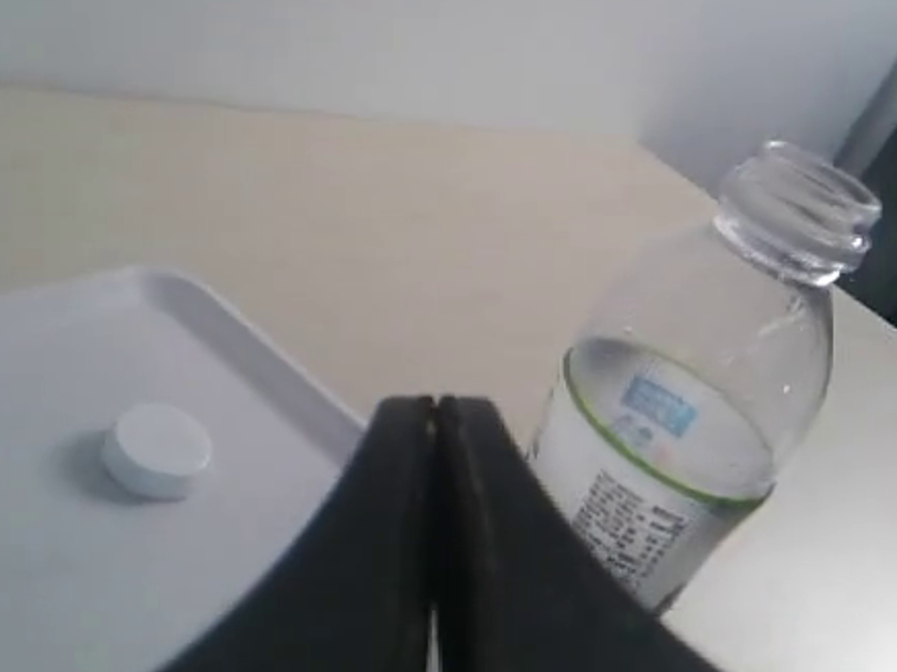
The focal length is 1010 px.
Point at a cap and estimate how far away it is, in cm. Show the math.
Location: (161, 453)
Endpoints: (114, 424), (198, 479)
Size in pixels = √((198 - 114)² + (479 - 424)²) = 100 px
Actual size ≈ 3.8 cm
Depth = focal length · actual size / size in pixels = 1010 · 3.8 / 100 = 38.4 cm
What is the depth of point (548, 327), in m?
0.636
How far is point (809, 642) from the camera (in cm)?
46.7
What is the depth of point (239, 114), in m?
0.734
